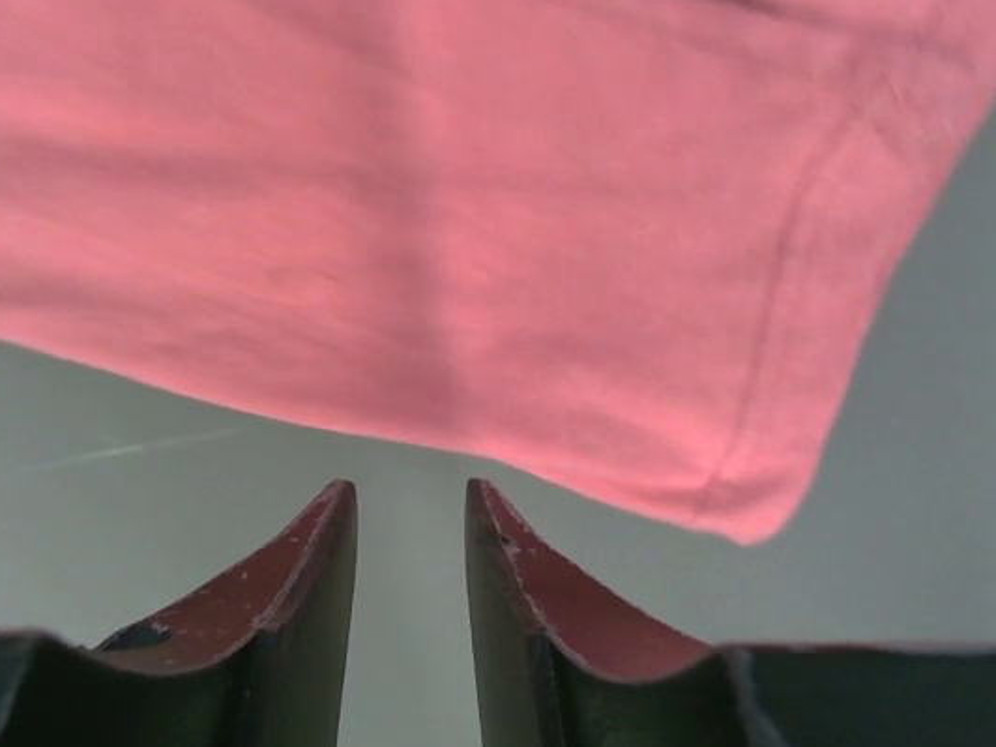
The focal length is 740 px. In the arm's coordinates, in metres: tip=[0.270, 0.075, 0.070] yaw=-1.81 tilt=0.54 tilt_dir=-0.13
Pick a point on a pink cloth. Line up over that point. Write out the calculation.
Pink cloth: at (562, 206)
Where the gripper would land: (424, 398)
Offset right in the picture ≈ 0.033 m
Offset up in the picture ≈ 0.051 m
Picture right, in the arm's axes = (cos(yaw), sin(yaw)) = (cos(-1.81), sin(-1.81)) = (-0.237, -0.972)
Picture up, in the arm's axes = (-sin(yaw), cos(yaw)) = (0.972, -0.237)
Move = offset right × picture right + offset up × picture up = 0.033 × (-0.237, -0.972) + 0.051 × (0.972, -0.237) = (0.042, -0.044) m
Target = tip + move = (0.270, 0.075) + (0.042, -0.044) = (0.312, 0.031) m
Length of the move = √(0.042² + (-0.044)²) = 0.061 m
Already lined up (within 0.02 m)? 0.061 ≥ 0.02, so no
